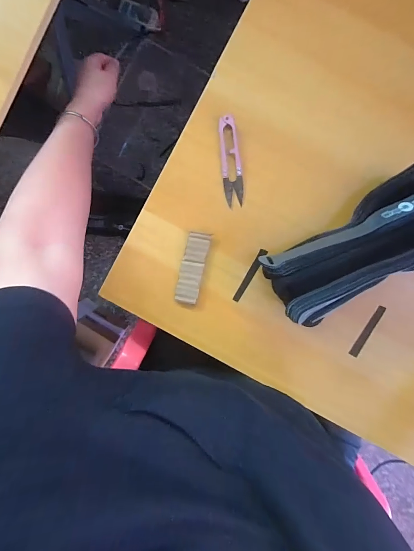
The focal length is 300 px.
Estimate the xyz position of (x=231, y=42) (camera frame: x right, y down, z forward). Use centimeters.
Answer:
(2.8, -27.5, 34.0)

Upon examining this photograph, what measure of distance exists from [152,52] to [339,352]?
34.78 inches

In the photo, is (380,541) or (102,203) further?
(102,203)

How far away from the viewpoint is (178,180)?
14.20 inches

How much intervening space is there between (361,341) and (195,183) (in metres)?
0.286

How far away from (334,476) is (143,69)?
0.969m

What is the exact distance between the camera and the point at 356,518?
24.4 cm

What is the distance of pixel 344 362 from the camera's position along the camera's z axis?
44.6cm

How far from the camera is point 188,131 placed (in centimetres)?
34.7

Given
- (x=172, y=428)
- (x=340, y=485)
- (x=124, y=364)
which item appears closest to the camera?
(x=172, y=428)

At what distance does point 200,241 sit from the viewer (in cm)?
36.3

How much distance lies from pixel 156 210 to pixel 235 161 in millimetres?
112

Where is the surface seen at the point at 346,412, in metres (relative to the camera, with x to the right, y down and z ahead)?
(0.192, 0.189, 0.437)

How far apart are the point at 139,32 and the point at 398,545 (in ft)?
3.547

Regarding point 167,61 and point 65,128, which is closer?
point 65,128

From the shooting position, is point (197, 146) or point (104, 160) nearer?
point (197, 146)

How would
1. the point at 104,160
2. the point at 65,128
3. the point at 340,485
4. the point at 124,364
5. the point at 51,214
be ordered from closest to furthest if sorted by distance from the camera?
1. the point at 340,485
2. the point at 51,214
3. the point at 65,128
4. the point at 124,364
5. the point at 104,160

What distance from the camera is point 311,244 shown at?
32.4 centimetres

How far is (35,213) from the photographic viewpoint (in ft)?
0.933

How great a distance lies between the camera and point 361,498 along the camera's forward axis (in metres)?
0.259

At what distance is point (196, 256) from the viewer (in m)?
0.367

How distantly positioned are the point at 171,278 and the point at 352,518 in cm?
27.3

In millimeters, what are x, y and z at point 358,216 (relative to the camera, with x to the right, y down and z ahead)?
(164, -66, 332)
